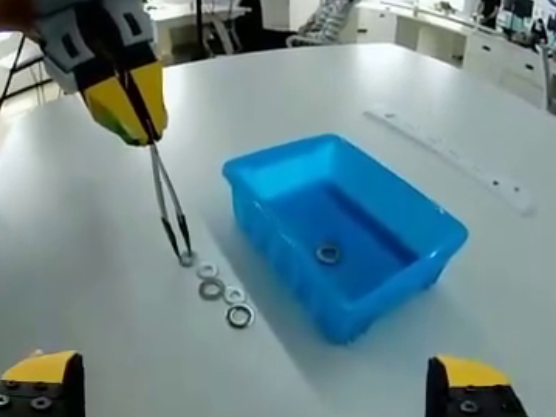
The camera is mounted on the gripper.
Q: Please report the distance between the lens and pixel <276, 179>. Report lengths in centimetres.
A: ~29.9cm
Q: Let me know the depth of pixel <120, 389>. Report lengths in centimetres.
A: ~16.2cm
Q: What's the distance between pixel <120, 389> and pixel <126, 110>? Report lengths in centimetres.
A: ~16.8cm
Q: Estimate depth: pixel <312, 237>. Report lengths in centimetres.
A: ~27.0cm
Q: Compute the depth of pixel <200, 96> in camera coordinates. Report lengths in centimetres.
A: ~53.5cm
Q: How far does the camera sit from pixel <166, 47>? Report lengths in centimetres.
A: ~260.3cm
